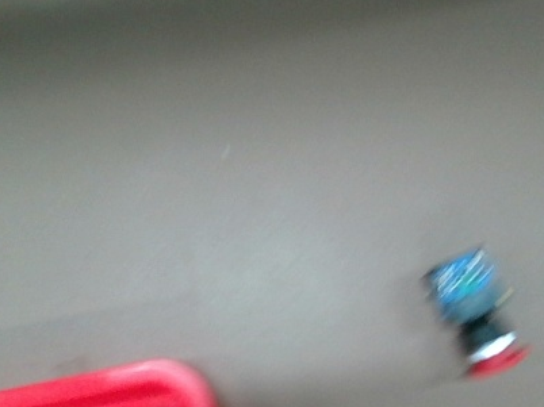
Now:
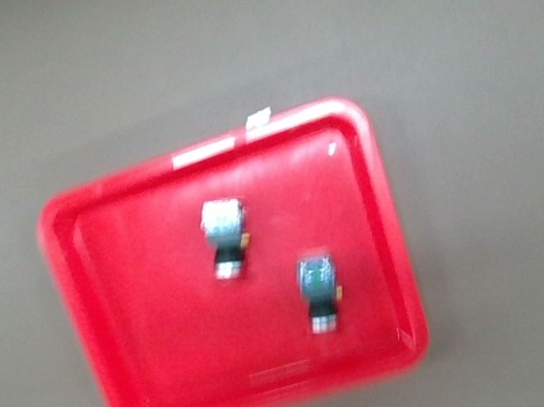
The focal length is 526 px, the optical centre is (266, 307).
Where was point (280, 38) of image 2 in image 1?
[111, 267]
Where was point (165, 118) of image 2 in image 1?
out of view
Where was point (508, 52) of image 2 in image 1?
[405, 322]
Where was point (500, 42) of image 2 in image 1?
[394, 310]
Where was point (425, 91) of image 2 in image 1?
[297, 358]
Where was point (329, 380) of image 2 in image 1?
out of view
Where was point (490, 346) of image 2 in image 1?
out of view
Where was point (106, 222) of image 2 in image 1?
out of view
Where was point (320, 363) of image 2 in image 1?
out of view
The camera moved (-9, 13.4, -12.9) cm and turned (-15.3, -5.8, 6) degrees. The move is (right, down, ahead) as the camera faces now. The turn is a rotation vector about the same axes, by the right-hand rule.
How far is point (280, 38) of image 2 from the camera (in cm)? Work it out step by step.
In image 1: (111, 267)
Lens distortion: small
Corrected for the turn = (111, 267) rotated by (15.3, 5.8, -6) degrees = (150, 137)
Disparity in x = 150 - 280 = -130 px
Pixels from centre = 150 - 266 = -116 px
Depth = (focal length * move right - pixels from centre * move ahead) / disparity = (526 * (-9) - (-116) * (-12.9)) / (-130) = (-4734 - 1496.4) / (-130) = -6230.4 / (-130) = 47.9 cm
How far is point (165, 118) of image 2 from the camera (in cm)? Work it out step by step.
In image 1: out of view, so can't triangulate
Depth by eye ≈ 50.3 cm
